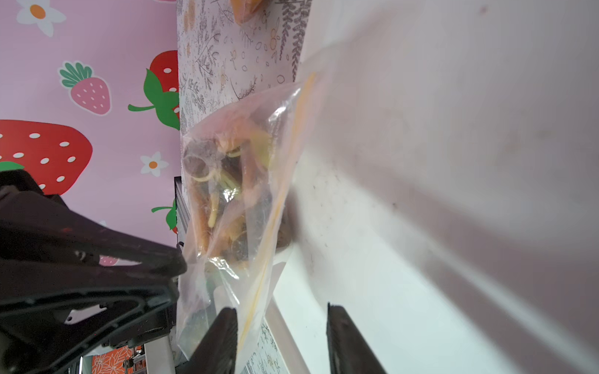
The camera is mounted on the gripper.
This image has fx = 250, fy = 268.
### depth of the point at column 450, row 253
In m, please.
0.098 m

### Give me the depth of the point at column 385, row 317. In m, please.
0.126 m

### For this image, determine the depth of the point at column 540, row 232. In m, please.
0.077 m

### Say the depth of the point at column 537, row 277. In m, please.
0.079 m

